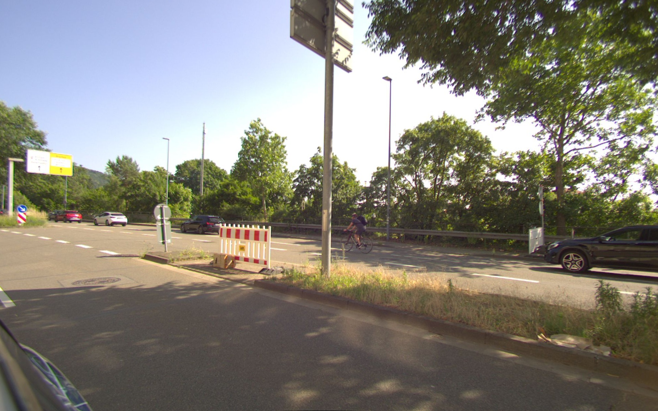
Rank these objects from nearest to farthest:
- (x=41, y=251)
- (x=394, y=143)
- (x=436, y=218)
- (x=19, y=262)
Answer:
(x=19, y=262), (x=41, y=251), (x=436, y=218), (x=394, y=143)

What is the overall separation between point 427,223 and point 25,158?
133 ft

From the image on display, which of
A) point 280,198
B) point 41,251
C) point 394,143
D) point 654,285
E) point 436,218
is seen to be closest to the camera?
point 654,285

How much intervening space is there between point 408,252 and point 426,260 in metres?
2.90

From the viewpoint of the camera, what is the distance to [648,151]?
15047 mm

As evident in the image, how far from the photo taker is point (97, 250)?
12069mm

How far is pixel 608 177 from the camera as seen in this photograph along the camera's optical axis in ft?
56.5

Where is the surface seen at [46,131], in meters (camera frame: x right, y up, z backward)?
(-29.85, 7.63, -36.77)

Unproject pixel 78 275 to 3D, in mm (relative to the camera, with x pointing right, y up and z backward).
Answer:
(-5447, -1531, -7603)

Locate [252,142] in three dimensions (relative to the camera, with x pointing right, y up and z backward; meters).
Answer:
(-6.69, 5.60, -31.82)

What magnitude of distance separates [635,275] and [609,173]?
10.5m

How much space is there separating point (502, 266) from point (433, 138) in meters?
11.8

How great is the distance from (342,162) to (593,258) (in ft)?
68.8

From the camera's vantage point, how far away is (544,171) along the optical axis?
64.4 feet

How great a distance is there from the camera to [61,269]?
8.33 meters

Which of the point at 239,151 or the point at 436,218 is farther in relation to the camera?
the point at 239,151

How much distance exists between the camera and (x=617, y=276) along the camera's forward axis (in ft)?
29.4

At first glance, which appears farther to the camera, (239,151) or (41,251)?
(239,151)

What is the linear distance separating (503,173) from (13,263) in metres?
24.2

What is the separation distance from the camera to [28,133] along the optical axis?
3670cm

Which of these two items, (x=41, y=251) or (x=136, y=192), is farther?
(x=136, y=192)

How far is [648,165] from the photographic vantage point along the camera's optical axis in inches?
655

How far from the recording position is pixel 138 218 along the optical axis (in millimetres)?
45908
